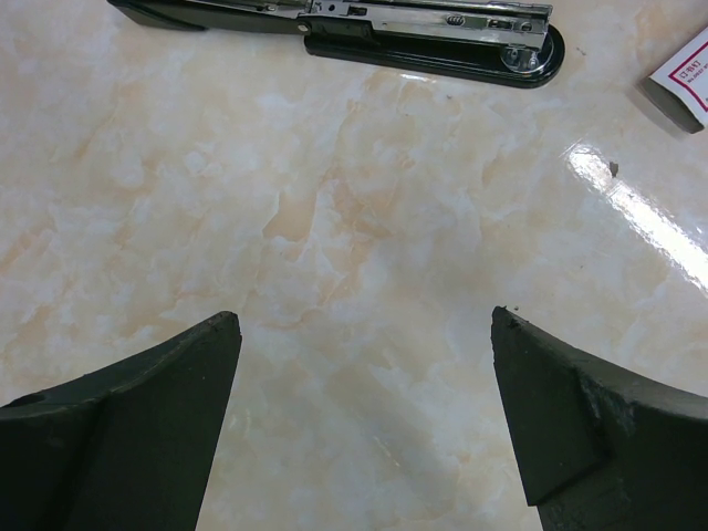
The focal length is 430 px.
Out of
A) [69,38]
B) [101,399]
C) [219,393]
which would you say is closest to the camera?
[101,399]

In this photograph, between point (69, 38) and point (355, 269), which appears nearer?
point (355, 269)

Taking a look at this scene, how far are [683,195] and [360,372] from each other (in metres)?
0.20

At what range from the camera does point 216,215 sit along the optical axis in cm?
28.2

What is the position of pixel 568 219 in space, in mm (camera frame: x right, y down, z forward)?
(116, -26, 238)

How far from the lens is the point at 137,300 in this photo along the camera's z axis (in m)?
0.29

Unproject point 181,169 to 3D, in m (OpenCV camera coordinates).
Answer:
(-0.120, -0.065, 0.289)

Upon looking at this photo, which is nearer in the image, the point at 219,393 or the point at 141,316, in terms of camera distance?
the point at 219,393

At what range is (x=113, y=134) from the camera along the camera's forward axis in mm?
302

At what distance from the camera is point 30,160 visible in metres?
0.32

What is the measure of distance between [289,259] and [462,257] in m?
0.11

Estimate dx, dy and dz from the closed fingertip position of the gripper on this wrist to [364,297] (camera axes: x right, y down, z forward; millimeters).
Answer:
(2, -1, 110)

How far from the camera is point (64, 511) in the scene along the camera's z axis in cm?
6.9

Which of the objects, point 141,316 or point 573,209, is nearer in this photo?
point 573,209

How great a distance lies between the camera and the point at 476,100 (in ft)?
0.83

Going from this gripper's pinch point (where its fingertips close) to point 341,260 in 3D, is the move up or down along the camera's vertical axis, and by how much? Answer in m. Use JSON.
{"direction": "up", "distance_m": 0.023}

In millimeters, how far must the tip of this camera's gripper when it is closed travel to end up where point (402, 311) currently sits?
108

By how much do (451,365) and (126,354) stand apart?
21.5cm

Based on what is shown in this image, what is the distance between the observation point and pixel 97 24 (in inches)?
12.21

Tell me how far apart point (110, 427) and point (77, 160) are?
0.981 feet

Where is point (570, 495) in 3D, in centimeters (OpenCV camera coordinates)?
(4.4, 4.8, 8.9)

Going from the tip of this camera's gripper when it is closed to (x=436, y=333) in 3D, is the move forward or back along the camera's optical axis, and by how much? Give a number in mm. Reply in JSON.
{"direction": "forward", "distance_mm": 100}

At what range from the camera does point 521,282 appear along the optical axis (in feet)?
0.79

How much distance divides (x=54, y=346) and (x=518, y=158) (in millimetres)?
334

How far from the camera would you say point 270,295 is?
272 mm

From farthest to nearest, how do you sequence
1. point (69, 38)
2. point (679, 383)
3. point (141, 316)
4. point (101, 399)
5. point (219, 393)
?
point (69, 38) > point (141, 316) > point (679, 383) > point (219, 393) > point (101, 399)

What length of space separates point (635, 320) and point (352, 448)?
17.3cm
